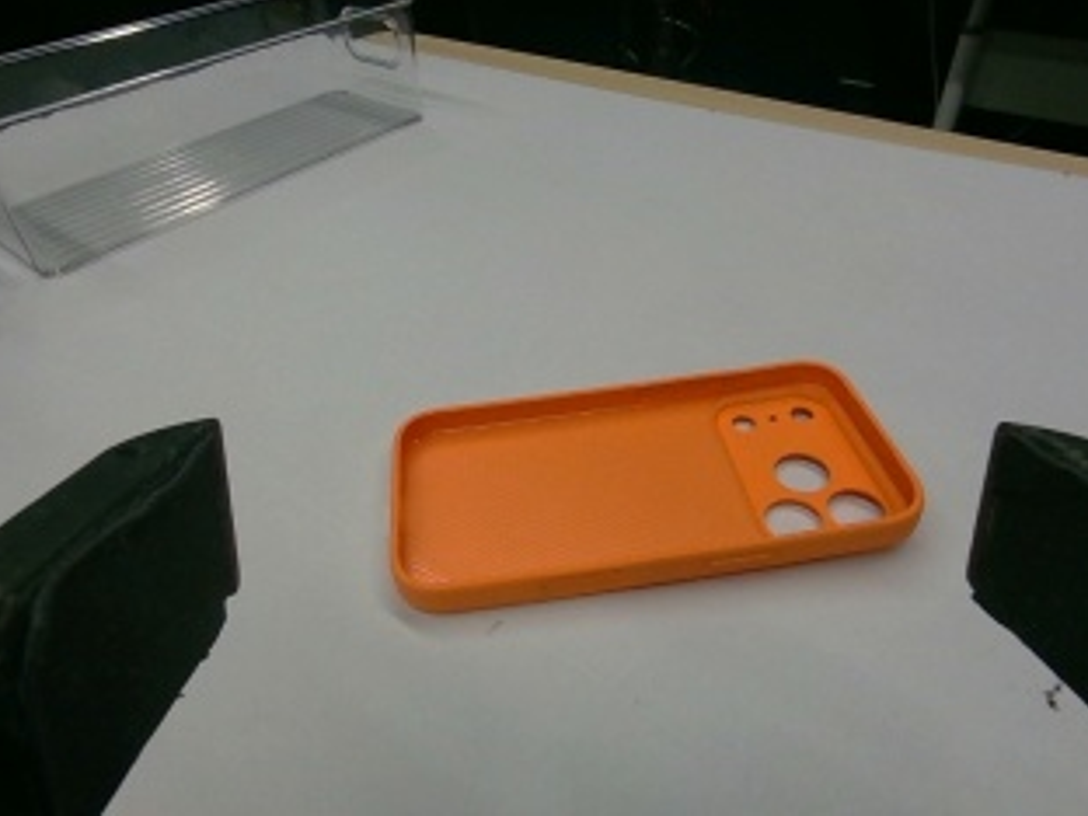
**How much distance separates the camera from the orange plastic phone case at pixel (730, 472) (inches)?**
9.4 inches or so.

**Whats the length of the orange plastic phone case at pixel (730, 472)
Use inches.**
About 6.0 inches.

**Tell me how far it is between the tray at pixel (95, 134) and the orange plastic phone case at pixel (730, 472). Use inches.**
My estimate is 12.6 inches.

